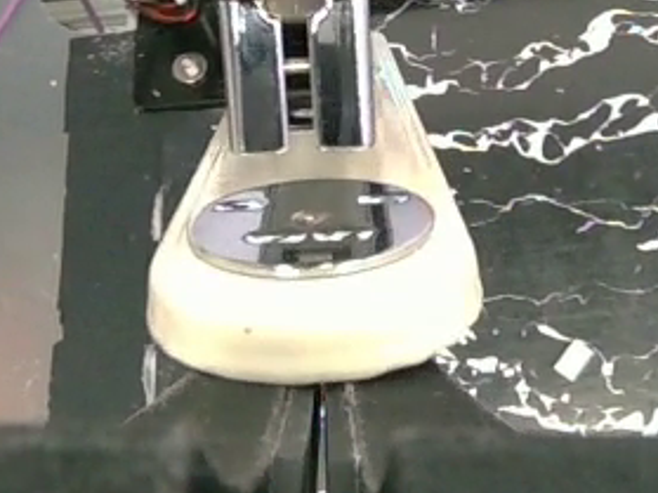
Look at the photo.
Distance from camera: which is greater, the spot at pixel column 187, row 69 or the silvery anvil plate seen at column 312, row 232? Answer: The spot at pixel column 187, row 69 is further.
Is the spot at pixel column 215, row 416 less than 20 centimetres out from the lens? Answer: yep
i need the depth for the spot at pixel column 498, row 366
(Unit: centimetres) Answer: I'd estimate 47.3 centimetres.
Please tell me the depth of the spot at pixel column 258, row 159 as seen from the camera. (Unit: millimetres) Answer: The spot at pixel column 258, row 159 sits about 110 millimetres away.
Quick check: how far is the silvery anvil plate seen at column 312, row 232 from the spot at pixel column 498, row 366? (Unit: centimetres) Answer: Straight line: 39.0 centimetres.
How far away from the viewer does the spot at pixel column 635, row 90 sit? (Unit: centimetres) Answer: Approximately 50.8 centimetres.
